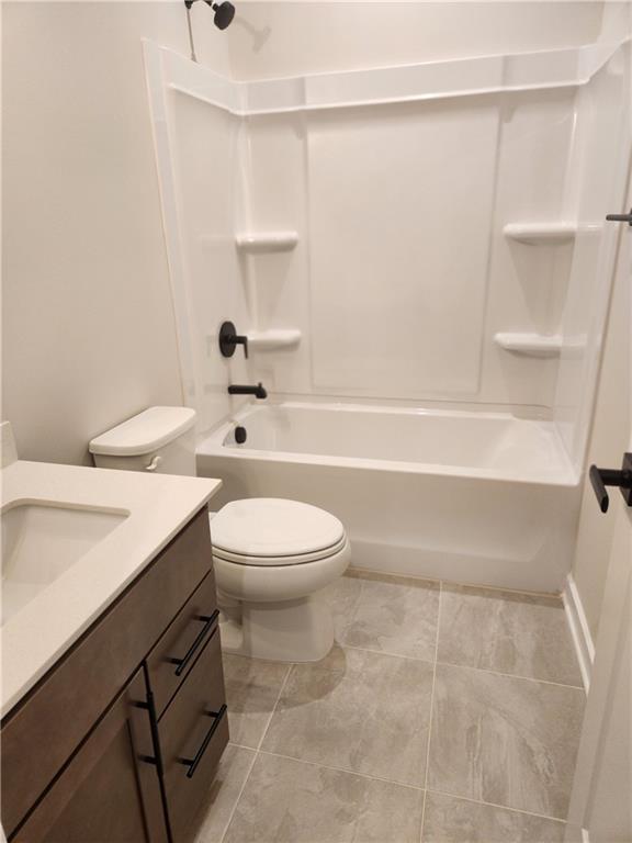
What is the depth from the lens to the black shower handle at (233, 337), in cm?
261.3
